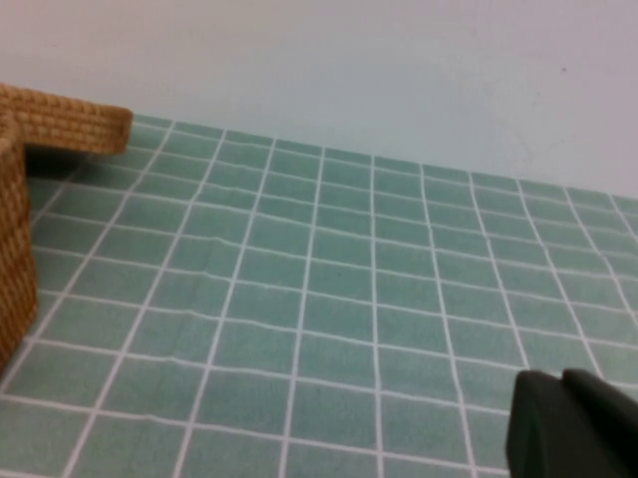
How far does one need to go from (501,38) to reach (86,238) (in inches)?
14.81

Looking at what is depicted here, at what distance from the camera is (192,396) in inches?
11.36

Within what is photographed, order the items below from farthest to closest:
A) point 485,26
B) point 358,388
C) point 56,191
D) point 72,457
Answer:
point 485,26 > point 56,191 > point 358,388 > point 72,457

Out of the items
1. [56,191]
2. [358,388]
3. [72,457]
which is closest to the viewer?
[72,457]

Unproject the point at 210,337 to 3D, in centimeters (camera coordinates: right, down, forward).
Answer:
(-5.4, 4.9, 32.3)

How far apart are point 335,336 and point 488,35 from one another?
1.042 ft

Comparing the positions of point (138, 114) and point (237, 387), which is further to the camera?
point (138, 114)

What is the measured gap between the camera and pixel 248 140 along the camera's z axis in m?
0.530

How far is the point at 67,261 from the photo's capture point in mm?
349

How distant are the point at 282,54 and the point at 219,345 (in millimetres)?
299

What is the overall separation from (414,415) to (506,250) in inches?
8.14

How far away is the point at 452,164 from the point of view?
0.581 m

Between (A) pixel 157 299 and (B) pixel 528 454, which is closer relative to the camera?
(B) pixel 528 454

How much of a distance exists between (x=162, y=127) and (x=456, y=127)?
266 mm

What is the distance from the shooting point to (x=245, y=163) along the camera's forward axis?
19.42 inches

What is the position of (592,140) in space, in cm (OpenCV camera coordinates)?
(26.5, -9.8, 56.8)

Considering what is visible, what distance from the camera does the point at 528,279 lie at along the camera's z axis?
44.3 cm

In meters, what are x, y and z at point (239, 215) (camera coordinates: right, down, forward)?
(-0.051, -0.021, 0.428)

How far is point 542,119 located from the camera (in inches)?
21.91

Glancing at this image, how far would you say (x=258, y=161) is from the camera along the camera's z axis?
502mm

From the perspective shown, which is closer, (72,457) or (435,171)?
(72,457)

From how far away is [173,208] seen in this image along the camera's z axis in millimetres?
417

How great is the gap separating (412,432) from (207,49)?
37.0cm
